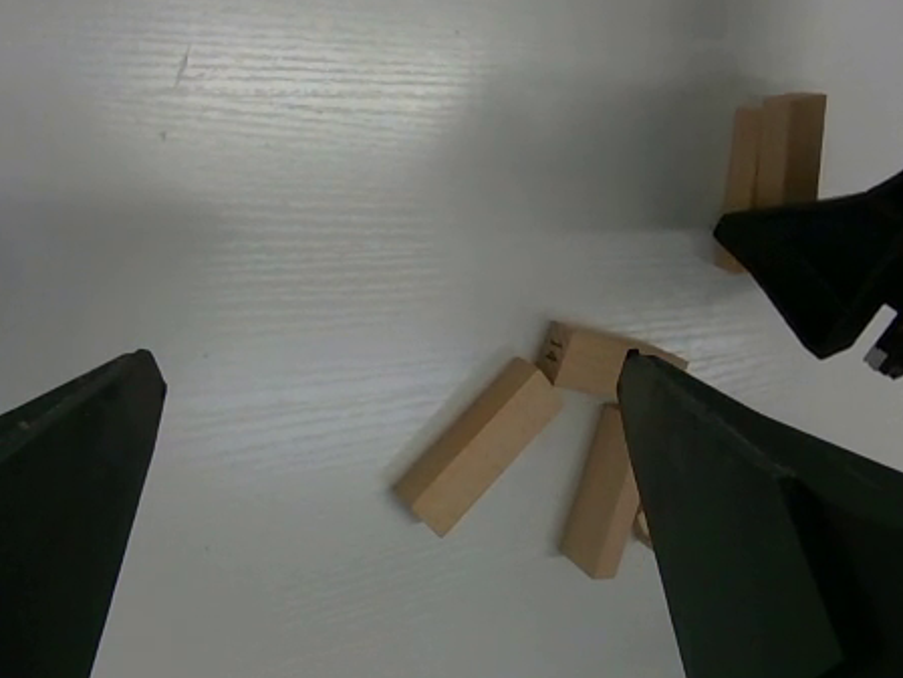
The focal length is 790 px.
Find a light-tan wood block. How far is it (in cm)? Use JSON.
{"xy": [581, 358], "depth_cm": 32.6}
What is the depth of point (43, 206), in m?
0.226
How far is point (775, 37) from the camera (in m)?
0.354
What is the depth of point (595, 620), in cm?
39.3
